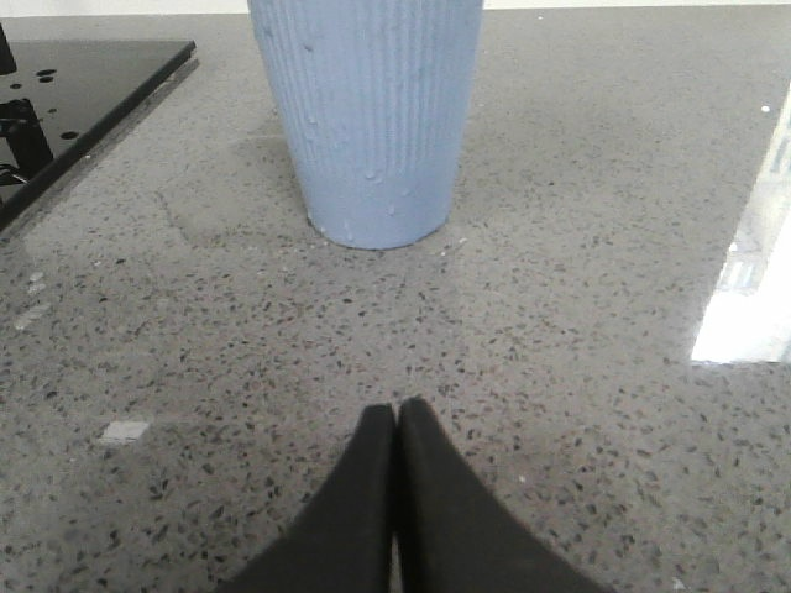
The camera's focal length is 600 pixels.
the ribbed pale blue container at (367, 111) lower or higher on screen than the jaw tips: higher
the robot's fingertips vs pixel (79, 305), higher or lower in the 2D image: lower
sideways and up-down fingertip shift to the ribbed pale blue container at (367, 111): 0.4 inches left, then 2.2 inches up
